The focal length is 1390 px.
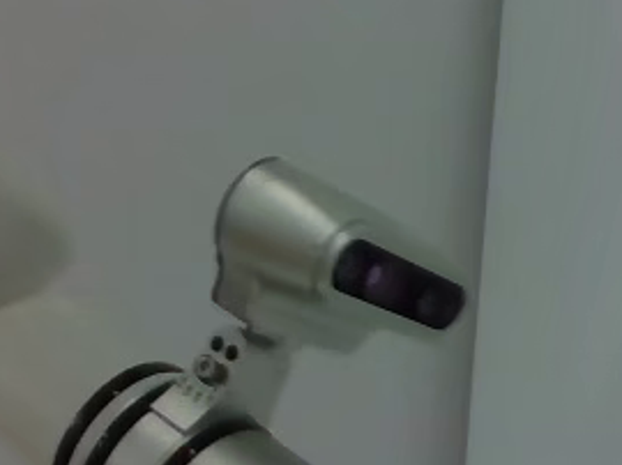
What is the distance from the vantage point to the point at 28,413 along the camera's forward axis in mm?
456

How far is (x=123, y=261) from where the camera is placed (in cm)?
82.8

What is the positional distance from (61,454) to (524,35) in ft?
1.763

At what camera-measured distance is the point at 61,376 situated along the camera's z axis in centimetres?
45.8

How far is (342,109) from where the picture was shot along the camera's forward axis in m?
0.882

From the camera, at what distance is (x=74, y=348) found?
467 mm

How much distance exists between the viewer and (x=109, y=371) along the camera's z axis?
460 mm

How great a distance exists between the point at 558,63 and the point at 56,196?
31.4 cm

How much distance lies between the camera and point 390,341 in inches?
35.56

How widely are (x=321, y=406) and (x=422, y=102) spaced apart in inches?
8.17

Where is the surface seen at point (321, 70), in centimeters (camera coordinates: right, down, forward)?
(0.7, -10.1, 87.6)

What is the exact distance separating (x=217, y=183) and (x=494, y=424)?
23.7 cm

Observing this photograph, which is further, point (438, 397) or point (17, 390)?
point (438, 397)

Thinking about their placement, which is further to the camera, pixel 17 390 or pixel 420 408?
pixel 420 408

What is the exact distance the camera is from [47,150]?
0.808m

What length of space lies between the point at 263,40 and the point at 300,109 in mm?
48

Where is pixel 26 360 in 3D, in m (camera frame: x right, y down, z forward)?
(-0.093, 0.042, 0.463)

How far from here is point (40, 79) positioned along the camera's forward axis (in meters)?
0.805

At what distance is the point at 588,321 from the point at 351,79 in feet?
0.706

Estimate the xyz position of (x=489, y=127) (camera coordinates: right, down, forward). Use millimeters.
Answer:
(119, -70, 927)
